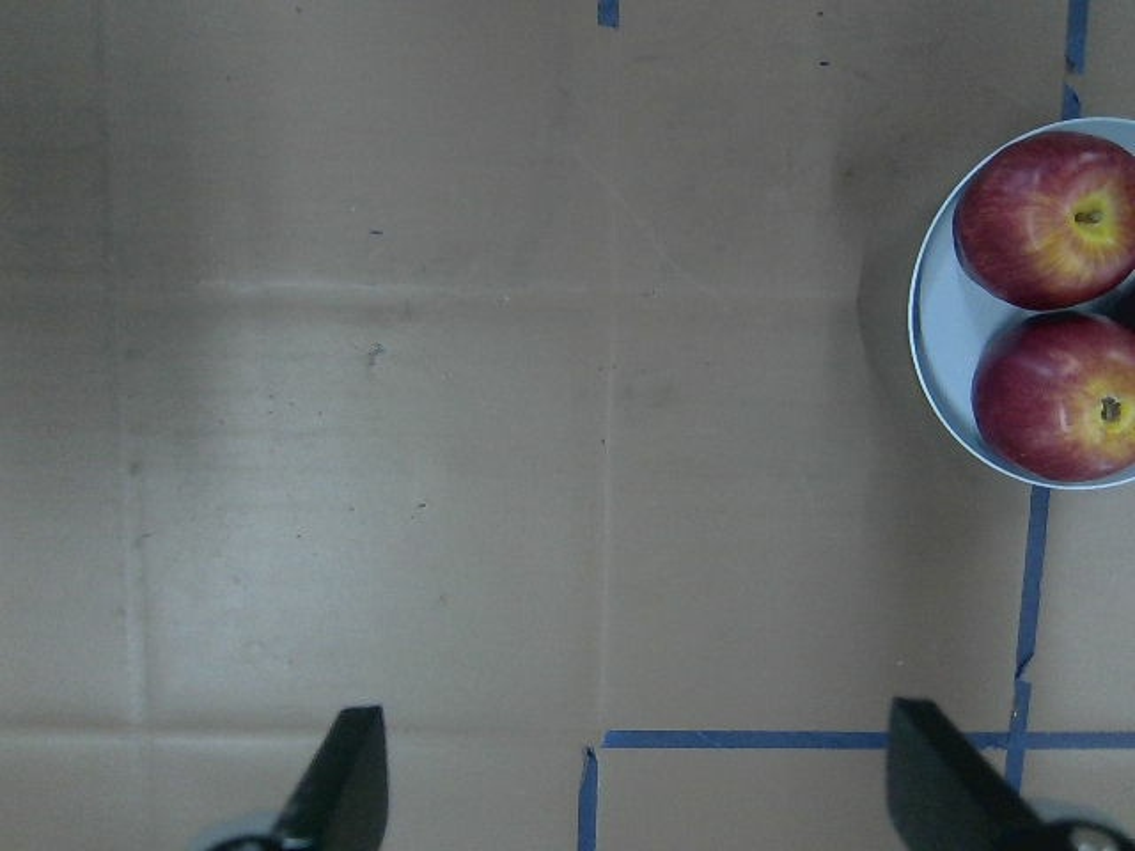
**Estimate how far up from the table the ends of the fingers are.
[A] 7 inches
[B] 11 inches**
B

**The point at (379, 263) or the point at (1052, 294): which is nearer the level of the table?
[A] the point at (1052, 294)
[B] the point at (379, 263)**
B

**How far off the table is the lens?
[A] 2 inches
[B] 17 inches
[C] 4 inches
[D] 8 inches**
B

